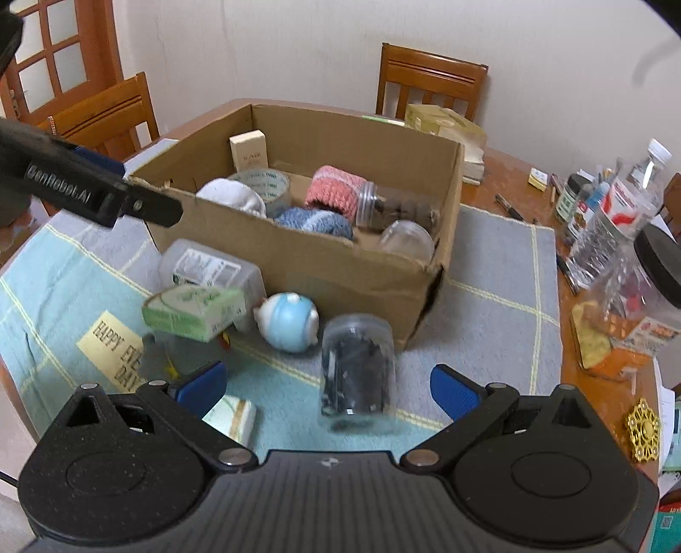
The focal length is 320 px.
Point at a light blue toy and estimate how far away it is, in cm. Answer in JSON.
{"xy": [287, 319], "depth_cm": 22.9}
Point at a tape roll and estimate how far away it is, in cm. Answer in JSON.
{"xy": [270, 185], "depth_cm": 36.7}
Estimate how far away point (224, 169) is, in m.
0.37
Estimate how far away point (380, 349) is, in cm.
21.5
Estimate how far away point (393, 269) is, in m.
0.19
